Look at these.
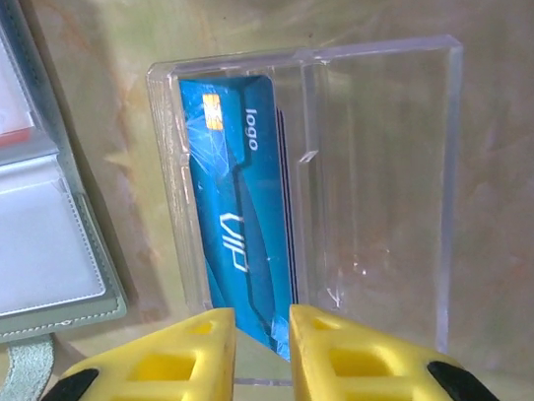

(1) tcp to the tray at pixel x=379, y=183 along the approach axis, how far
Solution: ~0.072 m.
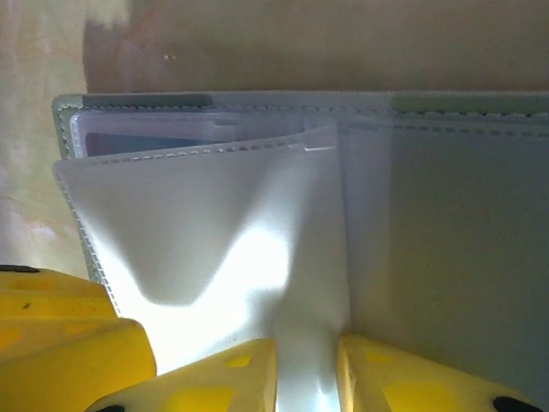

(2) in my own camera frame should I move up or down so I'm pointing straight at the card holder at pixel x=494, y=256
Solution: Up.
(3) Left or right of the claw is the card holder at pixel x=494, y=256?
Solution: Right.
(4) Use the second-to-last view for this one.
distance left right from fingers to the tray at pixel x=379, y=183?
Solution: Right: 0.049 m.
